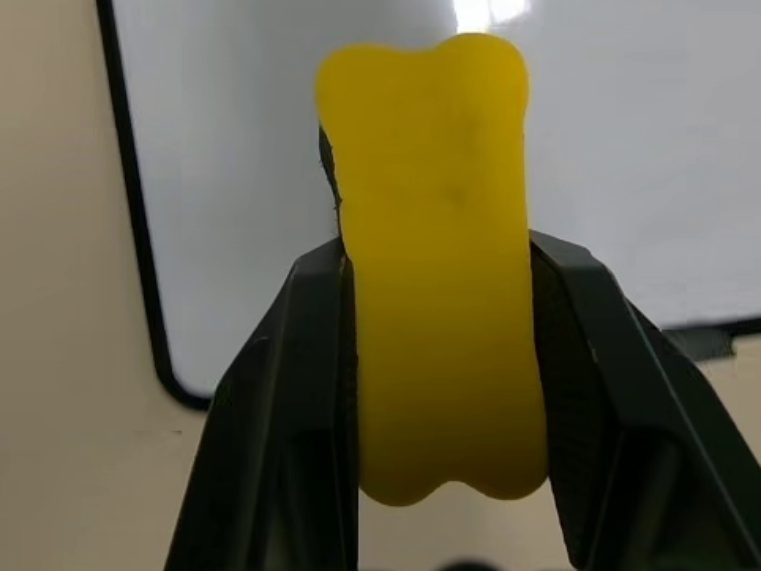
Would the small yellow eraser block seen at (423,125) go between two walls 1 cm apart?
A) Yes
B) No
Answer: B
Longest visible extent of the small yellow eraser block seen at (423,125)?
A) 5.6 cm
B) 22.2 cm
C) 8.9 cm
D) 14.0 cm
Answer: A
